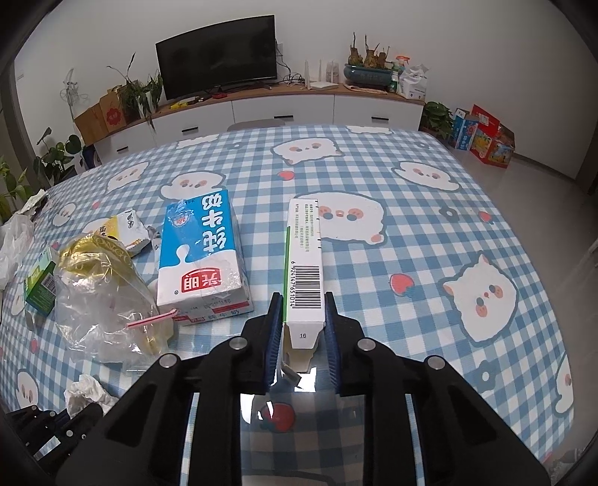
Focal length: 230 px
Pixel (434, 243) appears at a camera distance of 21.5 cm.
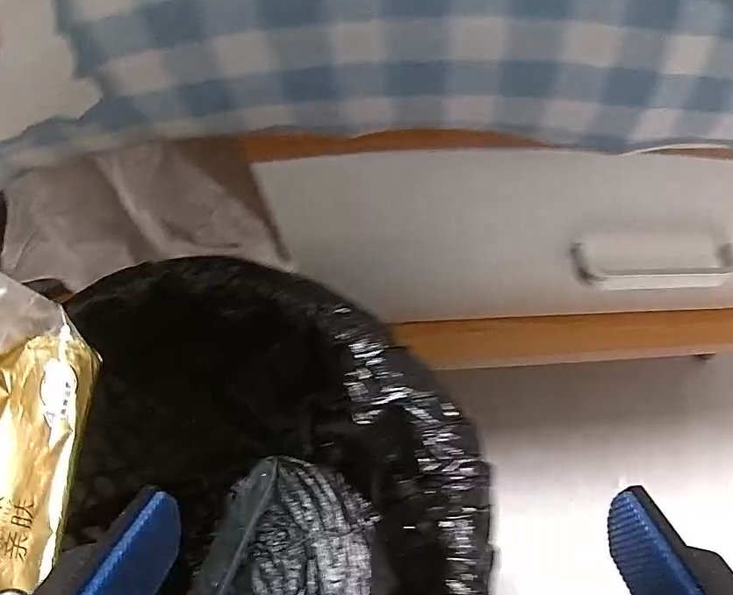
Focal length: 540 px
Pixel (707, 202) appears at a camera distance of 23.2 cm.
